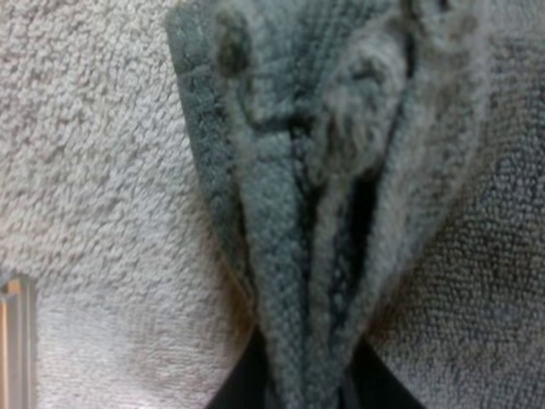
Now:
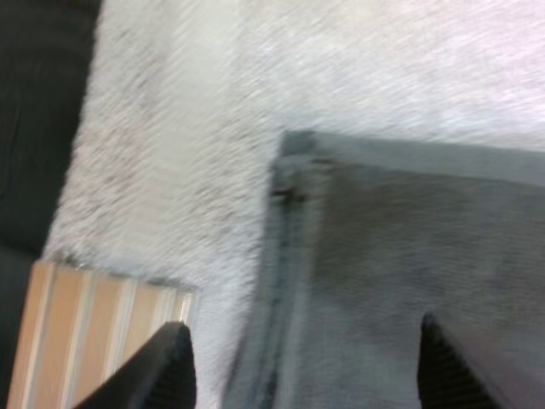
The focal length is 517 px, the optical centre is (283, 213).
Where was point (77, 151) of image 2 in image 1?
out of view
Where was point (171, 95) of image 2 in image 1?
out of view
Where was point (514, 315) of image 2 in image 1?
out of view
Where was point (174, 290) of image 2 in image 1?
out of view
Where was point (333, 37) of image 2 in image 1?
out of view
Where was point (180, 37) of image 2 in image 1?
out of view
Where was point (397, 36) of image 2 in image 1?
out of view
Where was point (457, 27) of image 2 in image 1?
out of view
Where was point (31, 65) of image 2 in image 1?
out of view
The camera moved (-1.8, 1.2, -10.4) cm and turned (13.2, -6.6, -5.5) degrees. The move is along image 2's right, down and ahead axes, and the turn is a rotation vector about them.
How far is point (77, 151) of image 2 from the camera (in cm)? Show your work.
In image 1: out of view, so can't triangulate
Estimated depth: about 26.7 cm
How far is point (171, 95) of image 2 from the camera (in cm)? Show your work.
In image 1: out of view, so can't triangulate
Estimated depth: about 25.6 cm
